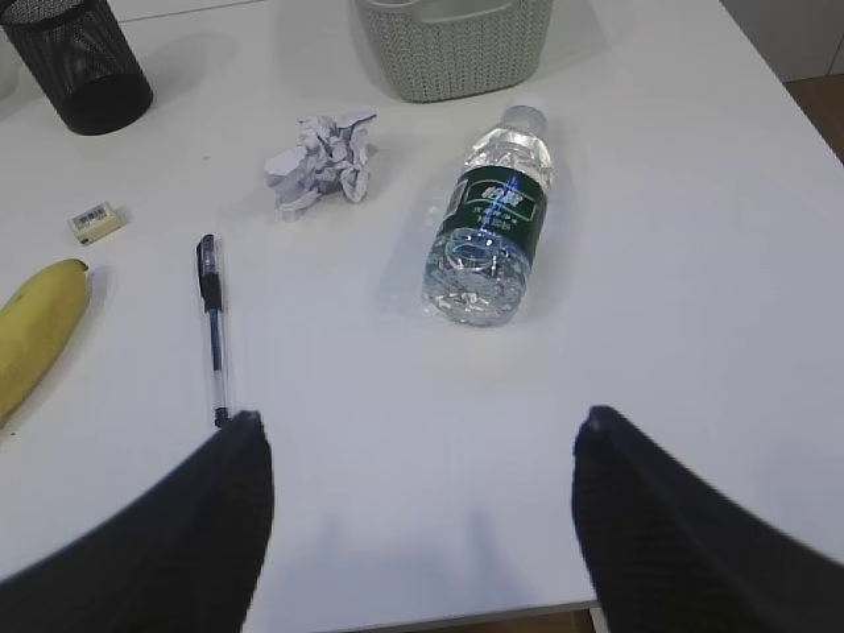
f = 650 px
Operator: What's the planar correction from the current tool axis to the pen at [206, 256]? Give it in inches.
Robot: In the end effector's frame, pointing the fingers straight at the pen at [206, 256] calls for a shift of 6 inches to the left and 4 inches down.
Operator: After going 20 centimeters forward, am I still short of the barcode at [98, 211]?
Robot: yes
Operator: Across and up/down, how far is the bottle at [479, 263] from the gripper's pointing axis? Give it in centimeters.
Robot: The sideways and vertical offset from the gripper's axis to the bottle at [479, 263] is 4 centimeters to the right and 6 centimeters down.
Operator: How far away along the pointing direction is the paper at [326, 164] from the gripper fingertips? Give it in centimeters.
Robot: 35 centimeters or so.
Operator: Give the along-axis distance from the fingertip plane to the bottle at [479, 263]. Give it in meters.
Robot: It's 0.23 meters.
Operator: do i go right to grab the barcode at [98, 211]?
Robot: no
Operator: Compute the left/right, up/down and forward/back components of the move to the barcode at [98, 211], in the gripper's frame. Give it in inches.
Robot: The hand-frame displacement from the fingertips to the barcode at [98, 211] is 9 inches to the left, 3 inches down and 15 inches forward.
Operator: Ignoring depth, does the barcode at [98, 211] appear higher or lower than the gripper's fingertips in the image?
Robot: The barcode at [98, 211] is higher in the image.
